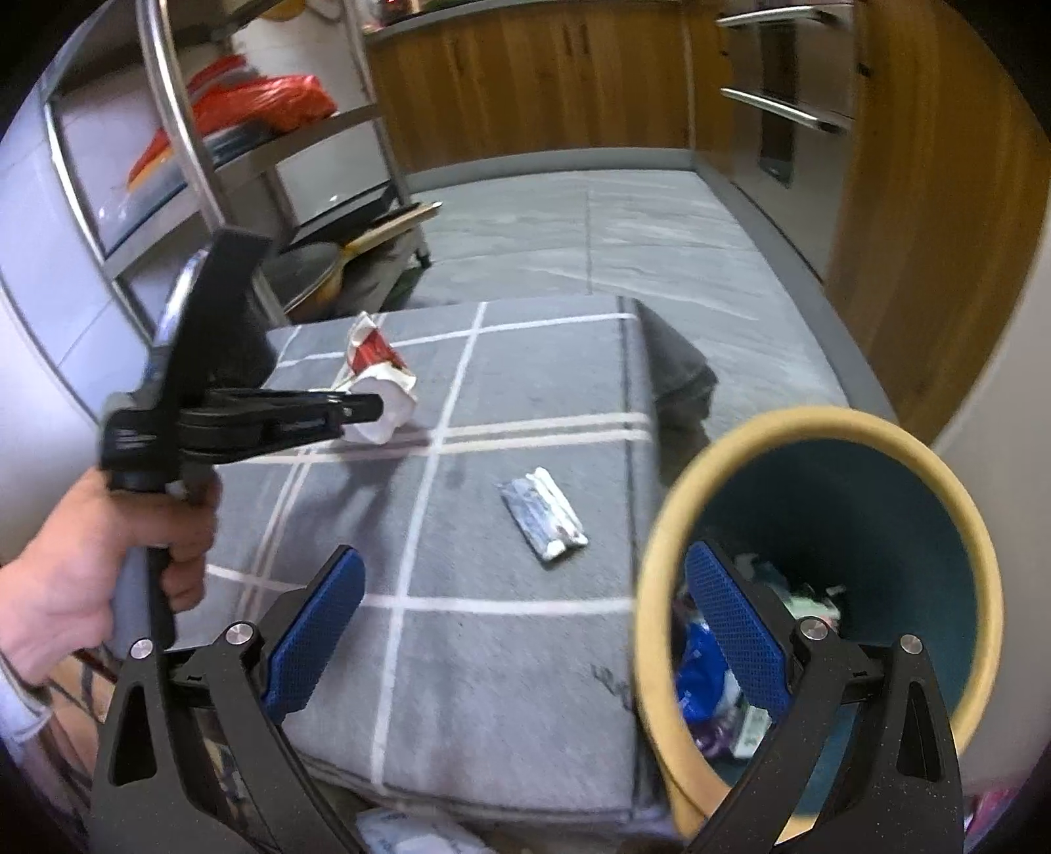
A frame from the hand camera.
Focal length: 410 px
(1) Can you tell whether the small foil wrapper at column 538, row 505 is broader than 0.01 m? Reply YES or NO.
Solution: YES.
(2) From where this photo was taken, how far away is the small foil wrapper at column 538, row 505, in metres? Number only.
Solution: 0.227
(3) How far off is the small foil wrapper at column 538, row 505 from the grey checked cloth at column 476, row 686, in metres? Number only.
Solution: 0.106
